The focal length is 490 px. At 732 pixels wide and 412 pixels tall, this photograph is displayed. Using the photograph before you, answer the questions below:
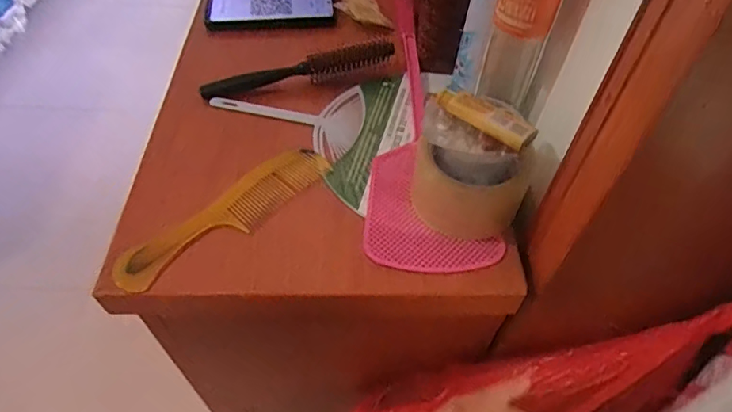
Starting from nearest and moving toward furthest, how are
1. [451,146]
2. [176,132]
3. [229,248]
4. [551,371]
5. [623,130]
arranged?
[623,130], [451,146], [229,248], [551,371], [176,132]

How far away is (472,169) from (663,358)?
0.791 feet

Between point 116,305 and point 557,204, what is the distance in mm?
354

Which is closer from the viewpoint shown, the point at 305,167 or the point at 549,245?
the point at 549,245

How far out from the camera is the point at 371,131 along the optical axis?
1.659 feet

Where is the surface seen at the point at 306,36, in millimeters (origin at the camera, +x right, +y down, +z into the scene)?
(-76, -220, 628)

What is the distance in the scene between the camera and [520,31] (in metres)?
0.397

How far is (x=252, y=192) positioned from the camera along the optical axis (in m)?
0.453

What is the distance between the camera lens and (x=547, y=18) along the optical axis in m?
0.384

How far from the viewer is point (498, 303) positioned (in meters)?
0.395

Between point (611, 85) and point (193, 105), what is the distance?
1.376ft

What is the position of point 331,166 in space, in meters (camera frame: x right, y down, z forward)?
(-0.033, -0.038, 0.470)

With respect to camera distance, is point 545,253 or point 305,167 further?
point 305,167

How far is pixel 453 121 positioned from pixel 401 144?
0.110 metres

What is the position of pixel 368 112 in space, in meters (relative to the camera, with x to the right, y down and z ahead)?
(0.003, -0.101, 0.525)

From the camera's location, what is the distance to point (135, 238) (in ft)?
1.337

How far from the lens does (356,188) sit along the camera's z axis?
454 mm

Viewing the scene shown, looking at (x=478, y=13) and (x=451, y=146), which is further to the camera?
(x=478, y=13)

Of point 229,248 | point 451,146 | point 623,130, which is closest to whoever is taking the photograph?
point 623,130

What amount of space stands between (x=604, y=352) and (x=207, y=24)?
577 millimetres

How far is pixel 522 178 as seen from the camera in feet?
1.316

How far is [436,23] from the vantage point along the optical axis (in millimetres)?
536

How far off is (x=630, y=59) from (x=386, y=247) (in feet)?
0.736
